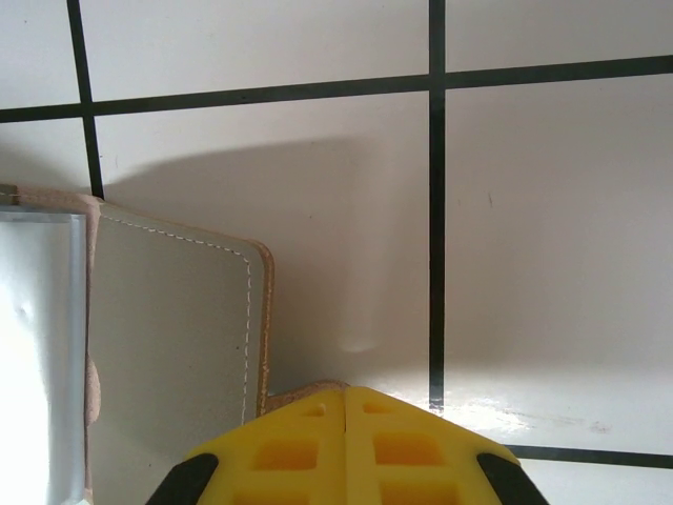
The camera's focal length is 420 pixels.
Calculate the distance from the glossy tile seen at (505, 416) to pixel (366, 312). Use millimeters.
Looks like 48 mm.

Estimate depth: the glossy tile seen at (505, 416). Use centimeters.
Roughly 11.5 cm.

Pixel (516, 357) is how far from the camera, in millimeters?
Roughly 111 mm.

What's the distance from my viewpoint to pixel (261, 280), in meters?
0.103 m.

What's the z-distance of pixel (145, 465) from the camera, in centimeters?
Close to 12.2 cm.

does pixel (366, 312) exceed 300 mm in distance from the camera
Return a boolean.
false

